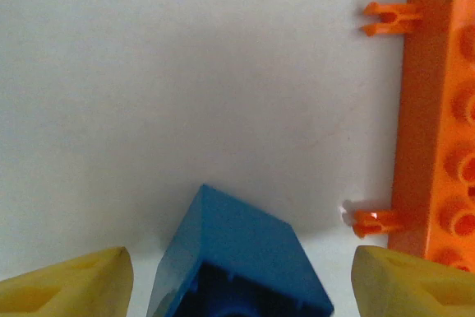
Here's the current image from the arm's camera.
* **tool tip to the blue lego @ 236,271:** 1.3 inches.
